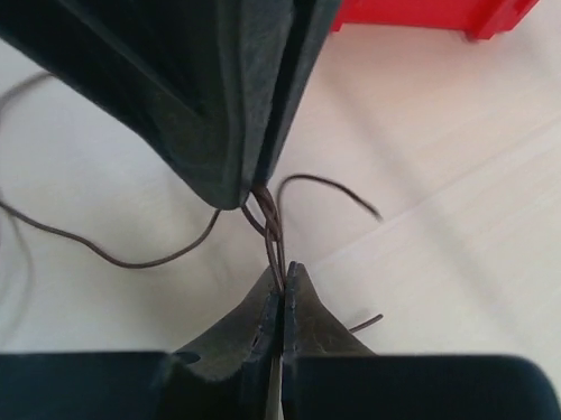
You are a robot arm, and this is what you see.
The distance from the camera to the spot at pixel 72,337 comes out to 6.1 in.
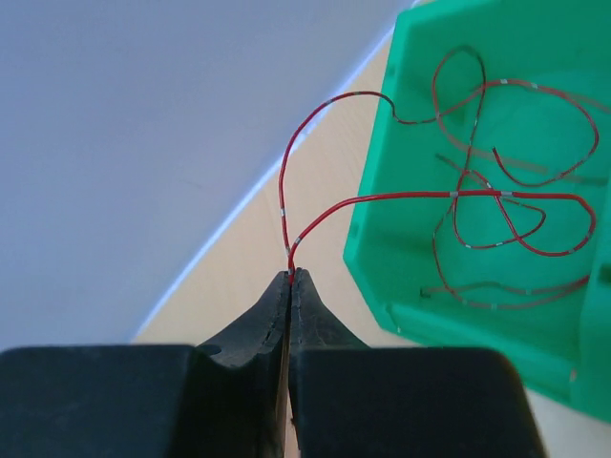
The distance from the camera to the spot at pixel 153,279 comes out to 21.3 in.
